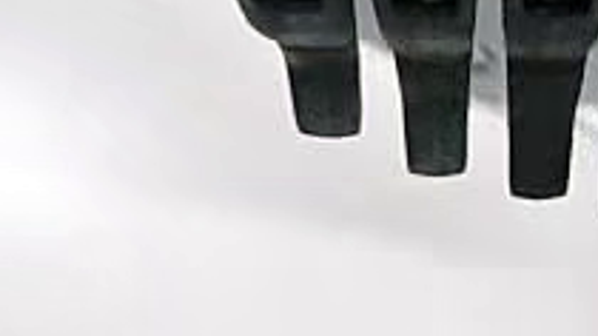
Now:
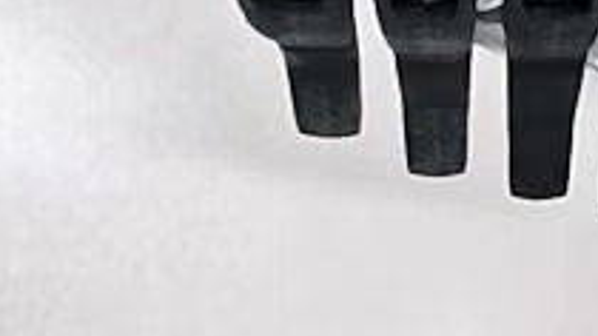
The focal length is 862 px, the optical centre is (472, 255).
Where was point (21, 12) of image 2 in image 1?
[4, 55]
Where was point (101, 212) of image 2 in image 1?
[79, 252]
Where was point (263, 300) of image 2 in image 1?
out of view
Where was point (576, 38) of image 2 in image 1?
on the gripper
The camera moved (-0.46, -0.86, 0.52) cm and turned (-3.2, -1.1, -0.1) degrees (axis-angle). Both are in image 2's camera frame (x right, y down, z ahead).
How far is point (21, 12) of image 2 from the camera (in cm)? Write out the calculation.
Match in image 1: (4, 55)
Lens distortion: small
With the camera's turn undone = (4, 55) rotated by (3.2, 1.1, 0.1) degrees = (19, 5)
Parallax in y = 5 - 12 = -7 px, too small to triangulate
Estimated depth ~ 71.8 cm
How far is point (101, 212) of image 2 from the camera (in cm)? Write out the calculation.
Match in image 1: (79, 252)
Lens distortion: small
With the camera's turn undone = (79, 252) rotated by (3.2, 1.1, 0.1) degrees = (98, 203)
Parallax in y = 203 - 212 = -9 px, too small to triangulate
Estimated depth ~ 80.2 cm
